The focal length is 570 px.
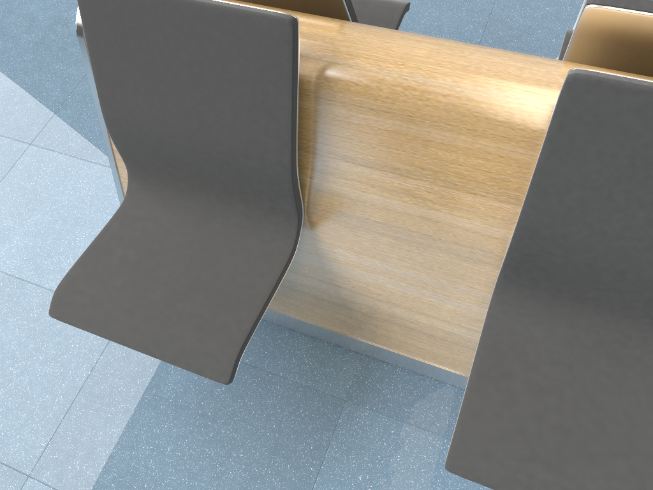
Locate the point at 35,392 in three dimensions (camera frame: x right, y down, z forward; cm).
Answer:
(-85, 43, 166)

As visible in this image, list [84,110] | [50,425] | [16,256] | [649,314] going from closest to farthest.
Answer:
[649,314]
[50,425]
[16,256]
[84,110]

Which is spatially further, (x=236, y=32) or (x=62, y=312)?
(x=62, y=312)

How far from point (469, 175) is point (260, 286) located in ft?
1.75

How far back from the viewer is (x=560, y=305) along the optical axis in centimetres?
120

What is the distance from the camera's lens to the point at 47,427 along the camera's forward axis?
1.60 metres

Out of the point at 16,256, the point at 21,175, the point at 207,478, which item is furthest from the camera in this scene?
the point at 21,175

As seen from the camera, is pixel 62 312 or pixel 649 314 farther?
pixel 62 312

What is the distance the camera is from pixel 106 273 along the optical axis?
4.47 feet

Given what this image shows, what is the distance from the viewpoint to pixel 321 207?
4.40 ft

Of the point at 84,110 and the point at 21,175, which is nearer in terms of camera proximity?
the point at 21,175

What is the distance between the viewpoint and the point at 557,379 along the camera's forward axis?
3.77 feet

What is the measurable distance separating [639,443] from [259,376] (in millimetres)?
955

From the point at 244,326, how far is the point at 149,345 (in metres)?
0.22

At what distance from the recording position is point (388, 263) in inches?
53.9

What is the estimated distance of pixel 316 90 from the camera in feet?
3.77

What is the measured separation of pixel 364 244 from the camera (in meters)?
1.36

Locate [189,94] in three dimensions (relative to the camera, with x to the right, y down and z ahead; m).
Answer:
(-0.29, -0.32, 1.20)

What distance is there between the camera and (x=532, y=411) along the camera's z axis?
3.65ft

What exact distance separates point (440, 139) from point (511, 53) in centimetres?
21

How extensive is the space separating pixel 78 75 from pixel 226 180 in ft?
4.52

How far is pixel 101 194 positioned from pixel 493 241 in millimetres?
1411

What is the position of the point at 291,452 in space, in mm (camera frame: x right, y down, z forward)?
(-92, 551, 1505)
